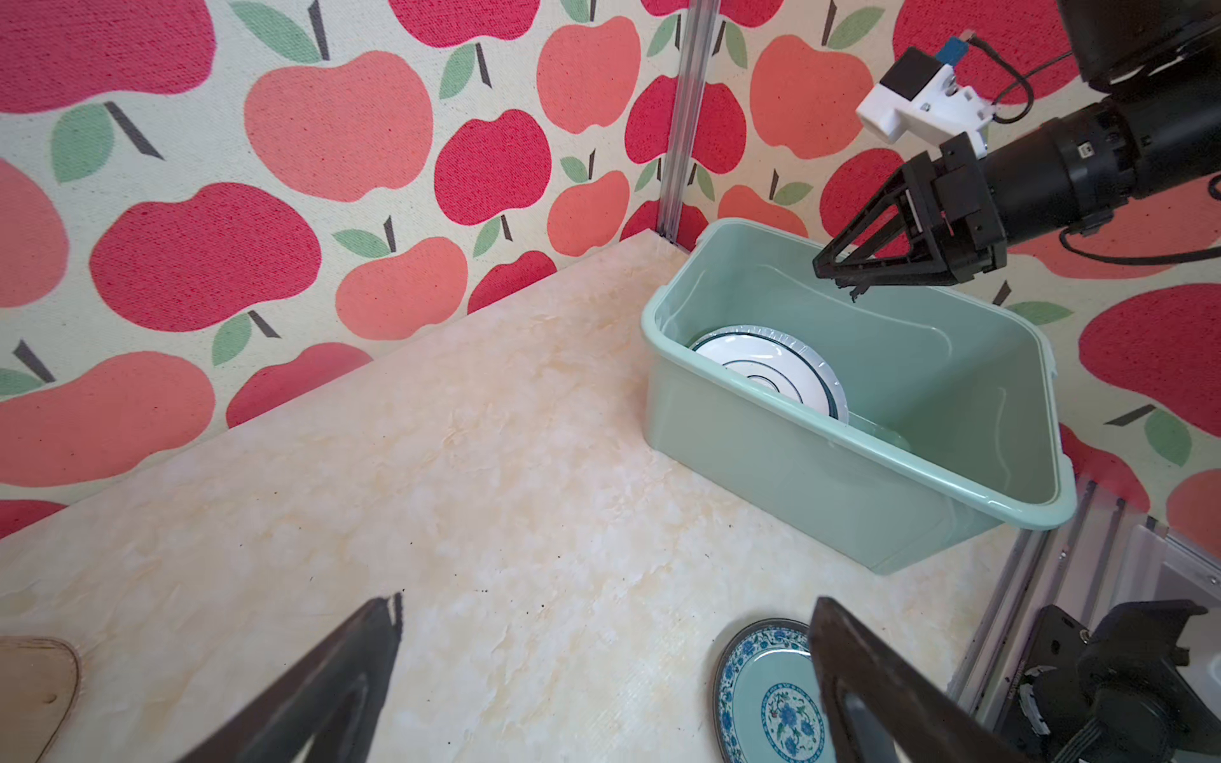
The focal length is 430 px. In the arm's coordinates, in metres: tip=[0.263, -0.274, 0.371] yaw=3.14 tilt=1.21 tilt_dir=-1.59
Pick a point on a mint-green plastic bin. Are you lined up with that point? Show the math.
Mint-green plastic bin: at (793, 489)
Going straight down, the gripper lands at: (579, 746)
Gap right in the image ≈ 0.210 m
Gap up in the image ≈ 0.185 m
Image right, in the arm's axes = (cos(yaw), sin(yaw)) = (cos(3.14), sin(3.14)) = (-1.000, 0.002)
Image up, in the arm's axes = (-sin(yaw), cos(yaw)) = (-0.002, -1.000)
Move = gap right * image right + gap up * image up = 0.210 * (-1.000, 0.002) + 0.185 * (-0.002, -1.000) = (-0.210, -0.185) m
Target = tip + move = (0.263, -0.274) + (-0.210, -0.185) = (0.053, -0.459) m
Length of the move = sqrt((-0.210)^2 + (-0.185)^2) = 0.280 m
Lined up (within 0.02 m)? 0.280 >= 0.02, so no
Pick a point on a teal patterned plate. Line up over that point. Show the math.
Teal patterned plate: at (772, 701)
Going straight down, the gripper lands at: (579, 746)
Gap right in the image ≈ 0.172 m
Gap up in the image ≈ 0.028 m
Image right, in the arm's axes = (cos(yaw), sin(yaw)) = (cos(3.14), sin(3.14)) = (-1.000, 0.002)
Image up, in the arm's axes = (-sin(yaw), cos(yaw)) = (-0.002, -1.000)
Move = gap right * image right + gap up * image up = 0.172 * (-1.000, 0.002) + 0.028 * (-0.002, -1.000) = (-0.172, -0.028) m
Target = tip + move = (0.263, -0.274) + (-0.172, -0.028) = (0.091, -0.302) m
Length of the move = sqrt((-0.172)^2 + (-0.028)^2) = 0.174 m
Lined up before moving (within 0.02 m)? 0.174 >= 0.02, so no
